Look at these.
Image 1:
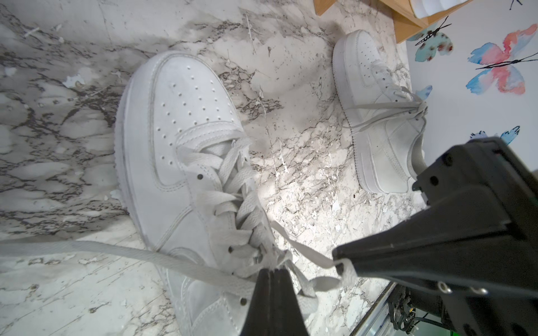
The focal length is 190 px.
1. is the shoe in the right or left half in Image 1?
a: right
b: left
a: right
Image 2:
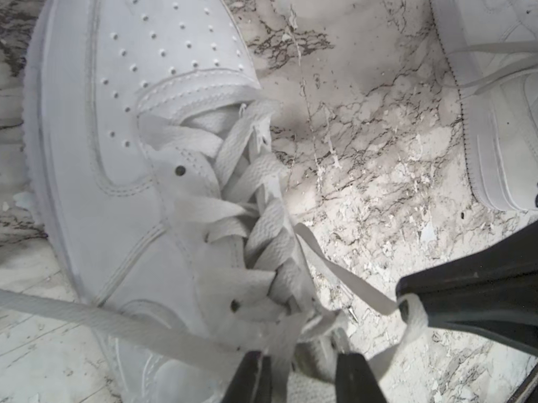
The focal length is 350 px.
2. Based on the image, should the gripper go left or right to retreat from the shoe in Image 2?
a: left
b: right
a: left
